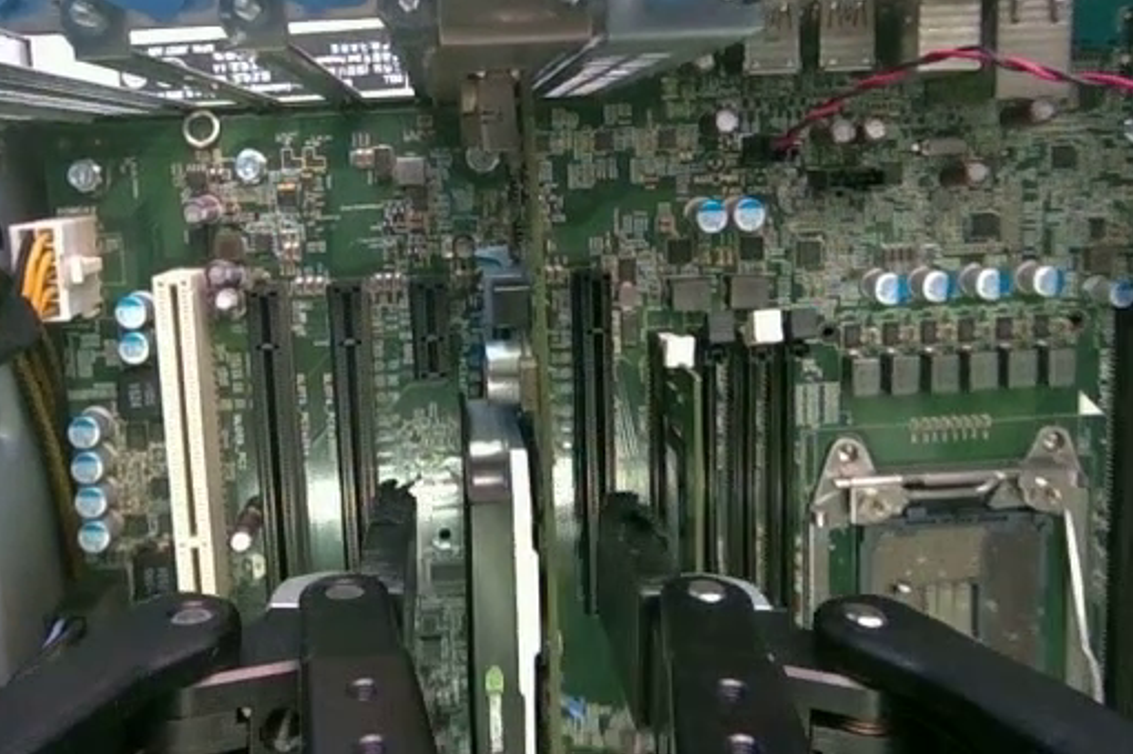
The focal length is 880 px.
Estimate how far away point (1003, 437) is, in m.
0.230
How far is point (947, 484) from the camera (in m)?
0.229
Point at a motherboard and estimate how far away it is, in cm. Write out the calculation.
Pixel: (825, 338)
Opposite edges: (84, 460), (1111, 325)
Size in pixels = √((1111 − 84)² + (460 − 325)²) = 1036 px
Physical size ≈ 26.9 cm
Distance = focal length × physical size / size in pixels = 880 × 26.9 / 1036 = 22.8 cm
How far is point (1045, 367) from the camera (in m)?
0.227
